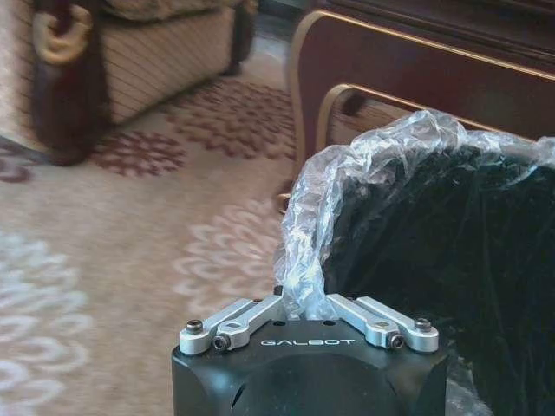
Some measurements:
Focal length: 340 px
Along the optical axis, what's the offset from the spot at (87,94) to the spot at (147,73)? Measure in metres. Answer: approx. 0.178 m
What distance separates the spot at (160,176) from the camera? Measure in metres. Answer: approx. 0.802 m
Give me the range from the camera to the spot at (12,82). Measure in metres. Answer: approx. 0.610 m
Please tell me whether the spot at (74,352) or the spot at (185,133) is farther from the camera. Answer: the spot at (185,133)
